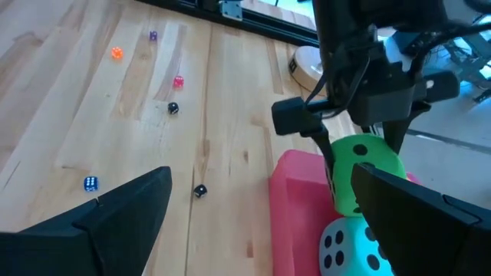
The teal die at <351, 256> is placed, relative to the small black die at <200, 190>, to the right in this shot.
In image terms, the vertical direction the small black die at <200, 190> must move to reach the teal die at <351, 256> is down.
